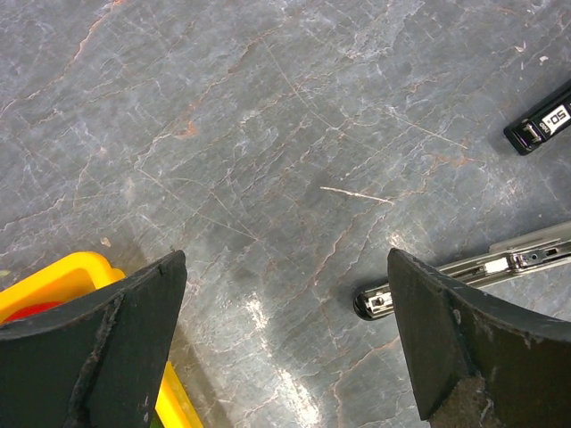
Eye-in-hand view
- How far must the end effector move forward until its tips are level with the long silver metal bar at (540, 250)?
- Close to 8.5 cm.
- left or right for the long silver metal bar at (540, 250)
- Hmm, right.
